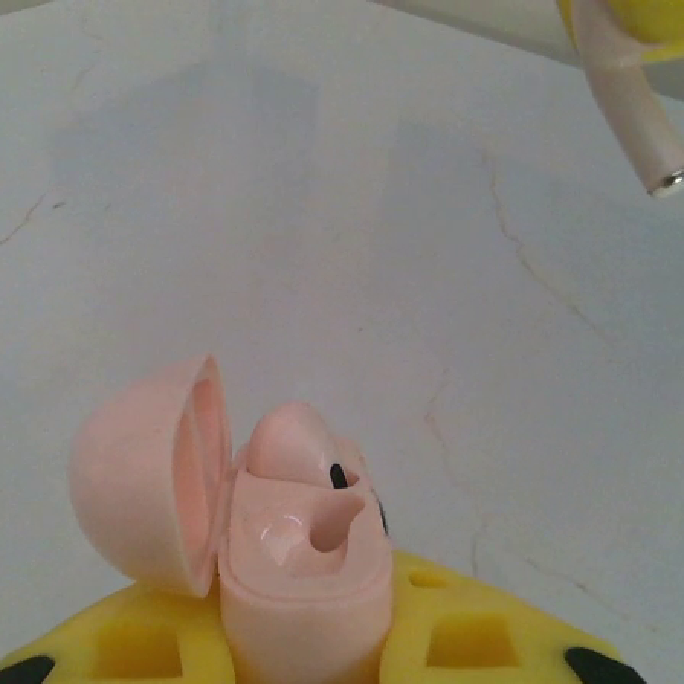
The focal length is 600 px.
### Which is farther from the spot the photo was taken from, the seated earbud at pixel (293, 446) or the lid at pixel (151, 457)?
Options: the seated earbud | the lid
the seated earbud

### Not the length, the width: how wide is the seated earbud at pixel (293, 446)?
1.3 centimetres

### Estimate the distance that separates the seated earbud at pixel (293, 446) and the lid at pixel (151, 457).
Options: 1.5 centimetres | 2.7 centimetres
2.7 centimetres

